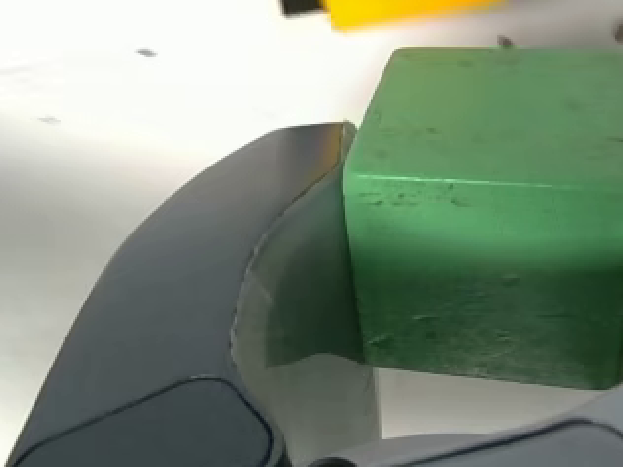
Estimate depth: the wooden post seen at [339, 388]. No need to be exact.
I can't see the wooden post here.
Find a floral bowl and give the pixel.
I don't see any floral bowl in this image.
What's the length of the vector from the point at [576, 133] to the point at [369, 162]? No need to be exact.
3 centimetres
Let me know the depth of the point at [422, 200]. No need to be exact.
10 centimetres
